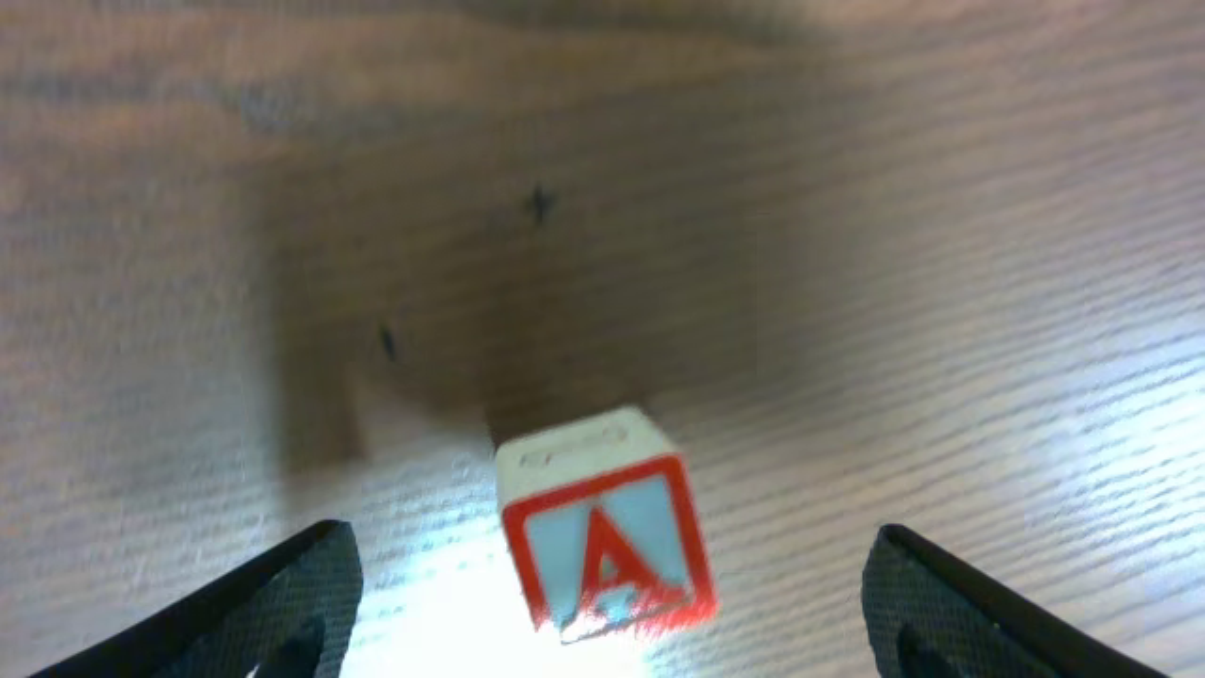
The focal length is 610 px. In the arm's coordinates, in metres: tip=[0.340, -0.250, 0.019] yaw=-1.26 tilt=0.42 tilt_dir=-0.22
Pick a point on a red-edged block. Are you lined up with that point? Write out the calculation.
Red-edged block: at (667, 603)
Going straight down, the gripper lands at: (601, 555)
Gap right in the image ~ 0.010 m
Gap up in the image ~ -0.006 m
Image right, in the arm's axes = (cos(yaw), sin(yaw)) = (cos(-1.26), sin(-1.26)) = (0.306, -0.952)
Image up, in the arm's axes = (-sin(yaw), cos(yaw)) = (0.952, 0.306)
Move = gap right * image right + gap up * image up = 0.010 * (0.306, -0.952) + (-0.006) * (0.952, 0.306) = (-0.003, -0.011) m
Goal = tip + move = (0.340, -0.250) + (-0.003, -0.011) = (0.337, -0.261) m
Distance to move = sqrt((-0.003)**2 + (-0.011)**2) = 0.011 m
Lined up (within 0.02 m)? 0.011 < 0.02, so yes
